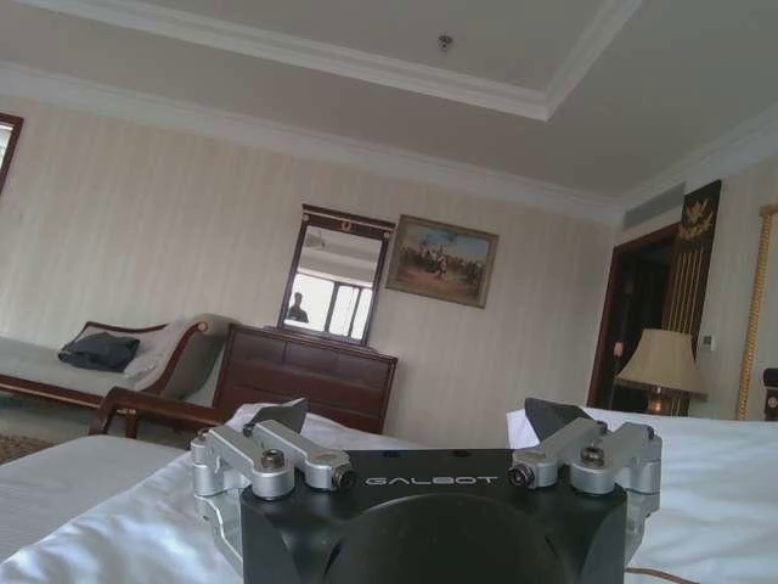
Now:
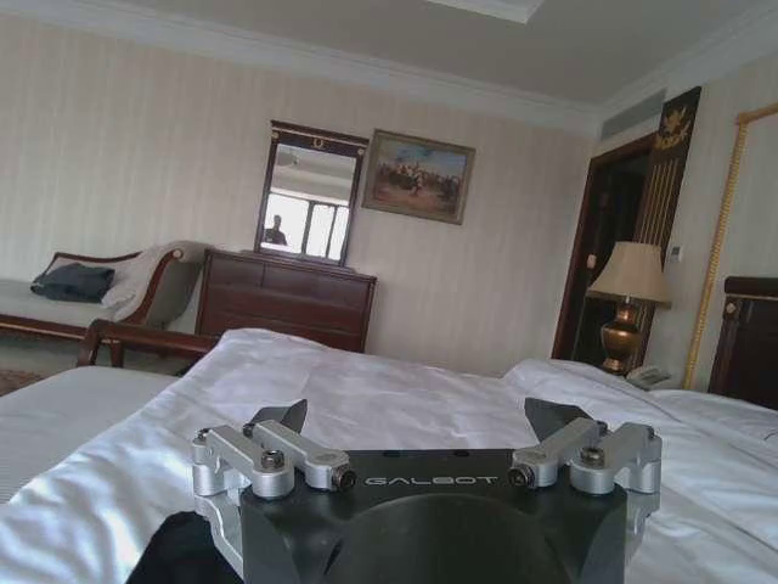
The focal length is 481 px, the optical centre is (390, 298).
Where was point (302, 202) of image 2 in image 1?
[327, 283]
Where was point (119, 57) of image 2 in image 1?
[169, 146]
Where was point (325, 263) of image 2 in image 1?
[347, 342]
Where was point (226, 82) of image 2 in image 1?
[264, 169]
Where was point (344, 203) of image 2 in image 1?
[368, 285]
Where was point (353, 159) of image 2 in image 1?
[379, 242]
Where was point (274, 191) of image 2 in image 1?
[301, 271]
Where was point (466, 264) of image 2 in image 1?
[489, 348]
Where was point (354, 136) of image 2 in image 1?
[380, 220]
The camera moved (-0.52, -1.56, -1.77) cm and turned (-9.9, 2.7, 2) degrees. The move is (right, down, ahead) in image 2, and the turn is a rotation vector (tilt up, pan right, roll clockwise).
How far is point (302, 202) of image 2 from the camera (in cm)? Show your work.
Match in image 1: (327, 283)
Lens distortion: small
Without the rotation = (327, 283) rotated by (9.9, -2.7, -2) degrees = (300, 201)
Shift in x = 300 - 302 = -2 px, too small to triangulate
Estimated depth ~ 364.6 cm
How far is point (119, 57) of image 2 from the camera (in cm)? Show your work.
Match in image 1: (169, 146)
Lens distortion: small
Without the rotation = (169, 146) rotated by (9.9, -2.7, -2) degrees = (116, 52)
Shift in y = 52 - 57 = -5 px, too small to triangulate
Estimated depth ~ 348.0 cm
